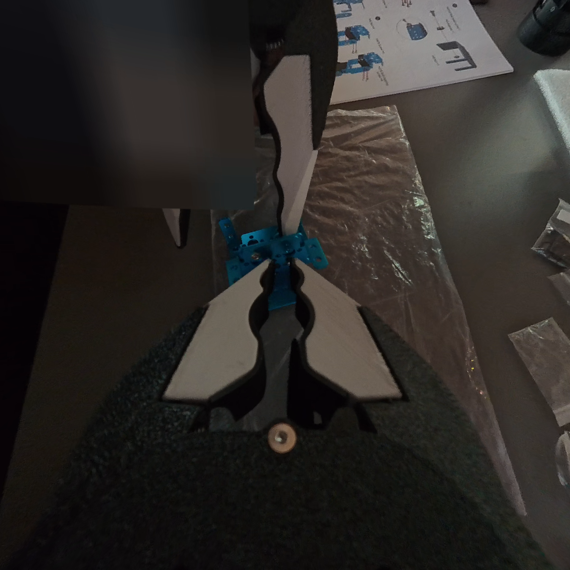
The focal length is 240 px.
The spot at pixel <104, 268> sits 0.176 m from the camera.
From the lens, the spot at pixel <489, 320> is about 0.171 m away.
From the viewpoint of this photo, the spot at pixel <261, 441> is 0.051 m away.
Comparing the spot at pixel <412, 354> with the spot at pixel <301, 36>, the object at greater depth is the spot at pixel <301, 36>.
